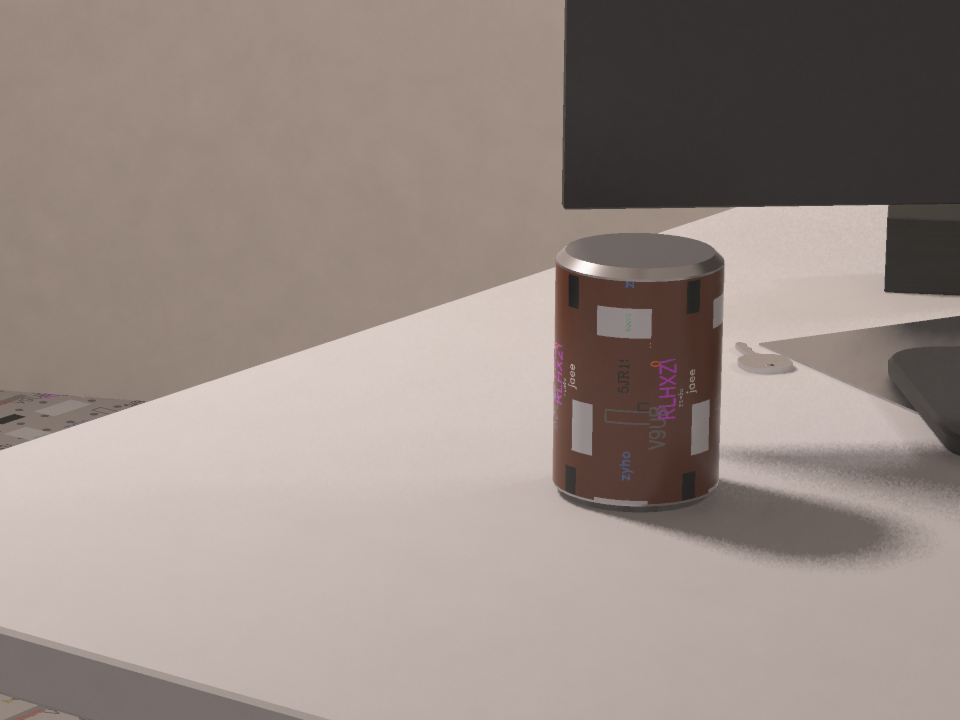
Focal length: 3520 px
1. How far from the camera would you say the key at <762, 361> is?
The key at <762, 361> sits about 1.77 meters away.
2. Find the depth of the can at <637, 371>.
Depth: 1.52 meters.
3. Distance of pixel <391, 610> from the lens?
About 1.41 meters from the camera.
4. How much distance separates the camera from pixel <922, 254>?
1.91 meters, roughly.
